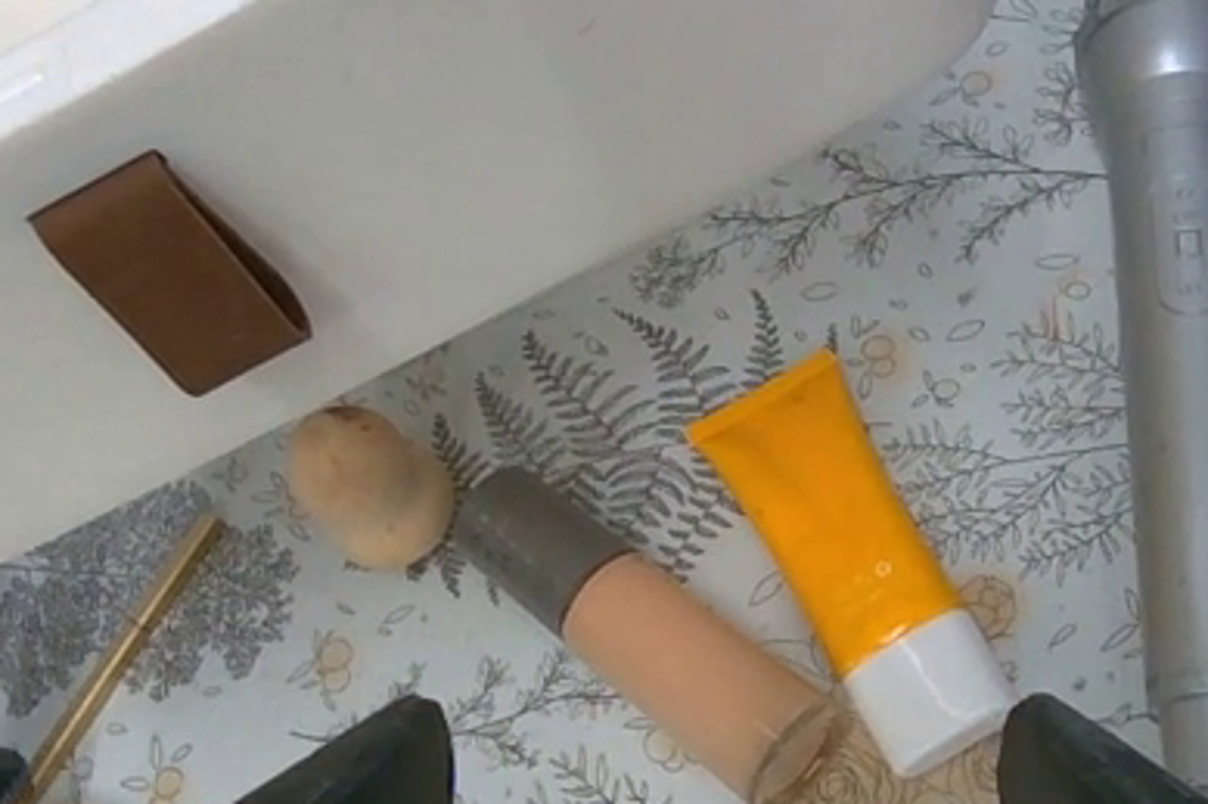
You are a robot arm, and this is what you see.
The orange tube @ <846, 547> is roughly 35 millimetres across.
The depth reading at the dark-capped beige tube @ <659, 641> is 328 millimetres.
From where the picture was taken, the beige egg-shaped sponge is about 357 millimetres away.
